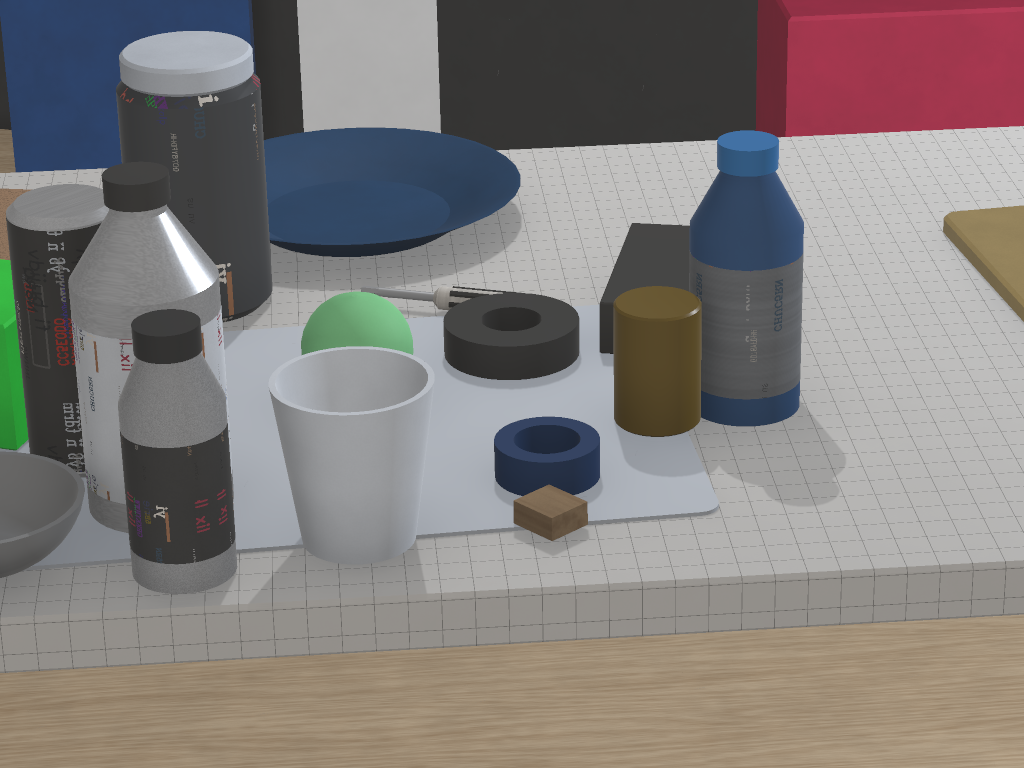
Input: Where along the depth axis is the jar at (204, 149), counting from the camera (m)? Round it. Use a full sentence.
Output: Looking through the camera, the jar at (204, 149) is about 1.5 metres away.
Input: Pick the nearer of the plate at (379, 189) and the bottle at (176, 459). Use a full sentence.
Output: Looking at the plate at (379, 189) and the bottle at (176, 459), what sits nearer the lens is the bottle.
Input: how far the plate at (379, 189) from the bottle at (176, 459)
(in m) Round it. Use a full sentence.
Output: The bottle at (176, 459) lies at a distance from the plate at (379, 189) of about 0.5 metres.
Input: How much distance separates the camera from pixel (975, 663) (m)? Round it. Use a full sentence.
Output: Relative to the camera, pixel (975, 663) sits at a depth of 3.0 metres.
